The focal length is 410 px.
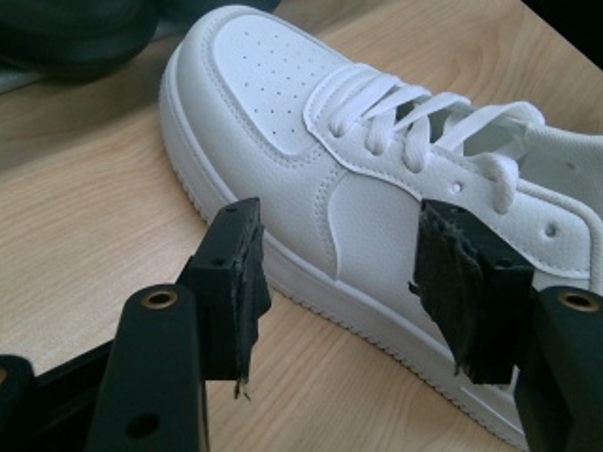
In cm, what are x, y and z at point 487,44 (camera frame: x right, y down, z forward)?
(17.4, -17.0, 38.1)

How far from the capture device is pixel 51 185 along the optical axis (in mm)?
177

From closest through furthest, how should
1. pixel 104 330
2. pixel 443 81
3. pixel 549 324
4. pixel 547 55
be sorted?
pixel 549 324, pixel 104 330, pixel 443 81, pixel 547 55

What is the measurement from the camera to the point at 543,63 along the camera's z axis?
1.330ft

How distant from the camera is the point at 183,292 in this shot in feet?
0.245

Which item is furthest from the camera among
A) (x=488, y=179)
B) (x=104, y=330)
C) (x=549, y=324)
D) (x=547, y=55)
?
(x=547, y=55)

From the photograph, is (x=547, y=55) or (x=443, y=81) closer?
(x=443, y=81)

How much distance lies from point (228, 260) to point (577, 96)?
0.448m

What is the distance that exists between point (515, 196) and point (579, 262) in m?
0.027

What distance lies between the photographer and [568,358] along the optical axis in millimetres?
61

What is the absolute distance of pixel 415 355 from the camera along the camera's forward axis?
0.596 ft

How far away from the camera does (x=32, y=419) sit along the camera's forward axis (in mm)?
59

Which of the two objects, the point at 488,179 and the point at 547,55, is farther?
the point at 547,55

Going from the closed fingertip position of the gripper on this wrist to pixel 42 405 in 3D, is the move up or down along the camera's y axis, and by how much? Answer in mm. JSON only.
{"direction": "down", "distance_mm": 20}

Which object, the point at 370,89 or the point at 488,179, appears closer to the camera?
the point at 488,179

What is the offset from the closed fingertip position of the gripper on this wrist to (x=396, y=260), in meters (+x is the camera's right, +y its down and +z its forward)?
(0.027, 0.006, 0.044)

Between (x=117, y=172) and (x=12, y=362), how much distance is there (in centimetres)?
14.5

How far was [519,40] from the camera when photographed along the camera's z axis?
410mm

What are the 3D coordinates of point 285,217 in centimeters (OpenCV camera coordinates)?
(-0.6, -0.3, 16.3)

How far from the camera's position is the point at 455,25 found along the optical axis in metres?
0.377

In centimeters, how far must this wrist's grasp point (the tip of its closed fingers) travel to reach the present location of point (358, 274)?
5.3

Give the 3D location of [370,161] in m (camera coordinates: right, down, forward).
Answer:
(0.026, -0.024, 0.153)

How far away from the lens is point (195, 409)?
0.051 meters

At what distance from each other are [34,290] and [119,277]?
30 millimetres

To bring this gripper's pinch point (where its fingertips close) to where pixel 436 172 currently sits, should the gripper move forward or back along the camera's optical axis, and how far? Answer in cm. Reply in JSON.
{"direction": "forward", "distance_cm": 3.2}

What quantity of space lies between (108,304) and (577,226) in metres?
0.170

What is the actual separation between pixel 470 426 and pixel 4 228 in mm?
224
